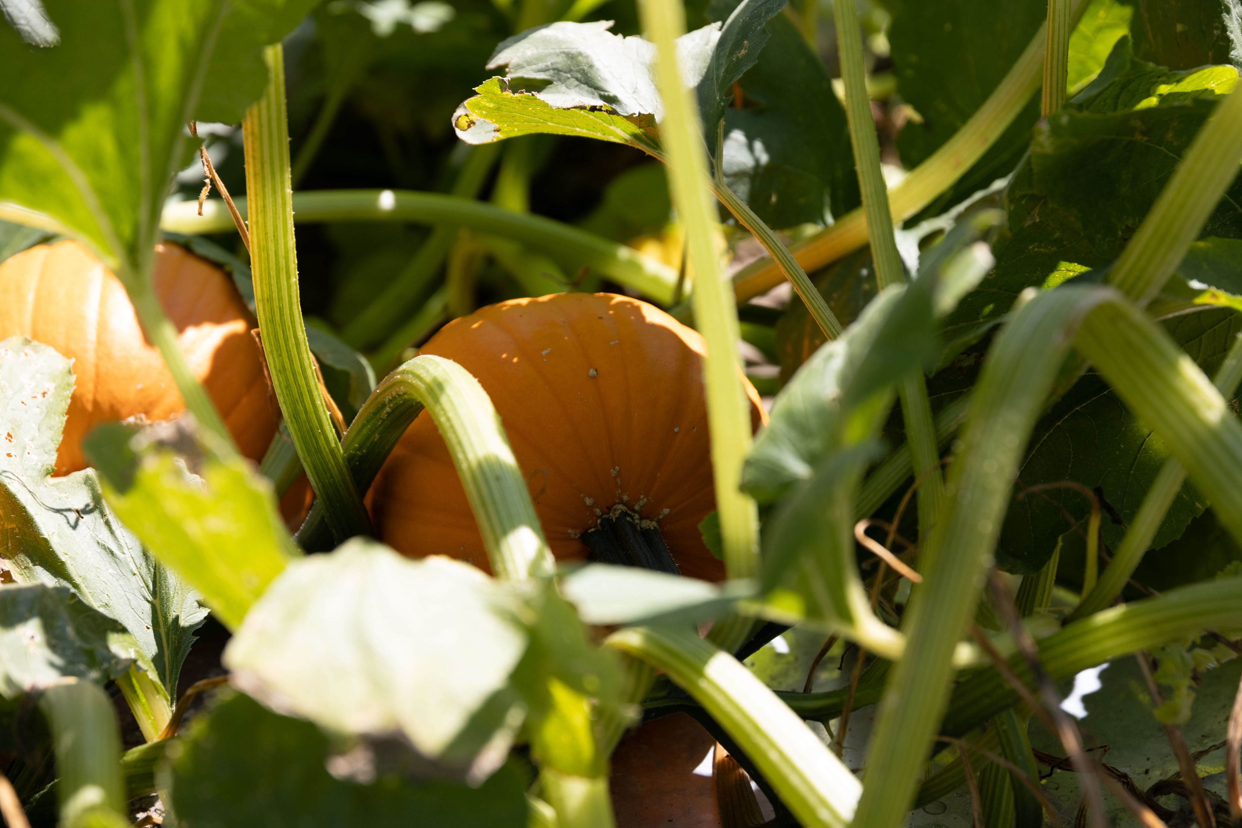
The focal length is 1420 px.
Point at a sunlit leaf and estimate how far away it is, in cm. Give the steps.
Pixel: (194, 509)
Edge pixels: (107, 425), (271, 581)
Size in pixels = sqrt((271 - 107)^2 + (581 - 425)^2) = 226 px
Real size: about 9.0 cm
Distance from the camera = focal length * real size / size in pixels = 1420 * 9.0 / 226 = 56.5 cm
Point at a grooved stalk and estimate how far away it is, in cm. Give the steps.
Pixel: (287, 304)
Edge pixels: (265, 51), (335, 539)
Size in pixels = sqrt((335 - 265)^2 + (539 - 51)^2) = 493 px
Real size: about 26.0 cm
Distance from the camera = focal length * real size / size in pixels = 1420 * 26.0 / 493 = 74.9 cm
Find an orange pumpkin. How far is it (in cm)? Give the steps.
Pixel: (569, 427)
Edge pixels: (375, 479), (748, 383)
Size in pixels = sqrt((748 - 375)^2 + (479 - 383)^2) = 385 px
Real size: about 23.0 cm
Distance from the camera = focal length * real size / size in pixels = 1420 * 23.0 / 385 = 84.8 cm
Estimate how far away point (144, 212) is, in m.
0.62
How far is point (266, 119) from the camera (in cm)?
72.2
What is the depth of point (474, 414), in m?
0.69
